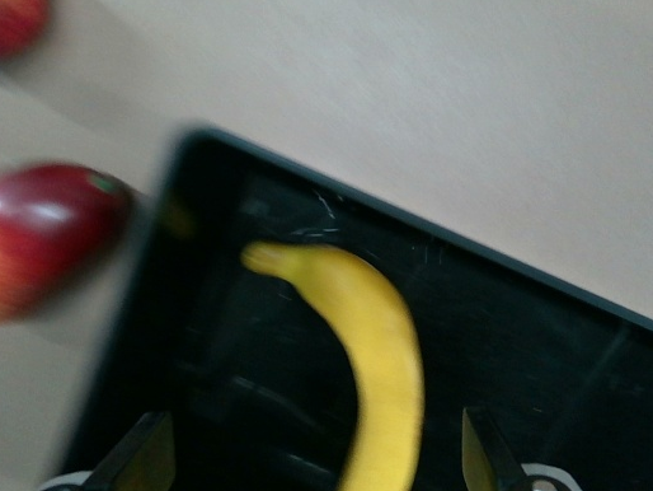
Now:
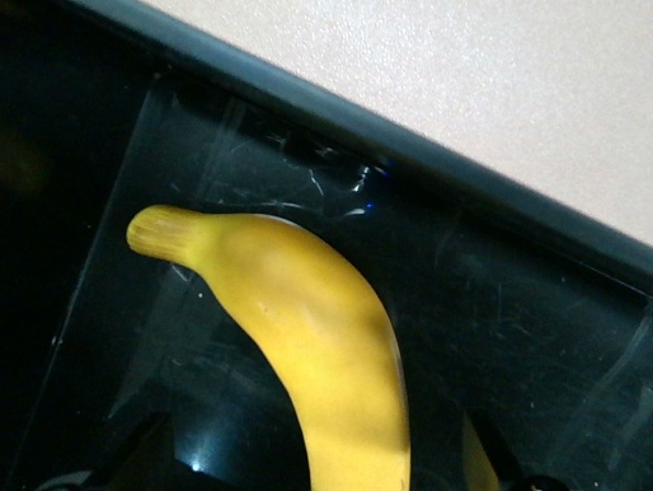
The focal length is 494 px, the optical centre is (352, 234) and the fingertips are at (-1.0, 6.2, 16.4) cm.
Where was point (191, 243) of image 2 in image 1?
[285, 264]
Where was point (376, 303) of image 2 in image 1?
[402, 301]
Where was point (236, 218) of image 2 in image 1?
[310, 248]
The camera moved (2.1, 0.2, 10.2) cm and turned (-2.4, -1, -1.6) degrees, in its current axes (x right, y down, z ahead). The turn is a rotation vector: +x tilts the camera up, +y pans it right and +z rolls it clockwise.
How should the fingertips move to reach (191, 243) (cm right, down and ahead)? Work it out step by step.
Same point in image 1: (285, 264)
Lens distortion: small
Without the rotation = (285, 264) rotated by (2.4, 1, 1.6) degrees = (293, 241)
Parallax in x = 293 - 191 = 102 px
Pixels from centre = 293 - 352 = -59 px
Depth = (focal length * move right - pixels from centre * move ahead) / parallax = (494 * 2.1 - (-59) * 10.2) / 102 = (1037.4 - (-601.8)) / 102 = 1639.2 / 102 = 16.1 cm
Right of the camera = (x - centre x) * depth / focal length = (191 - 352) * 16.1 / 494 = -5.2 cm
Down from the camera = (y - centre y) * depth / focal length = (243 - 234) * 16.1 / 494 = 0.3 cm
Offset = (right, down, depth) - fingertips = (-5.2, 0.3, 16.1) - (-1.0, 6.2, 16.4) = (-4.2, -5.9, -0.3) cm
Would the fingertips close on that exact spot? no
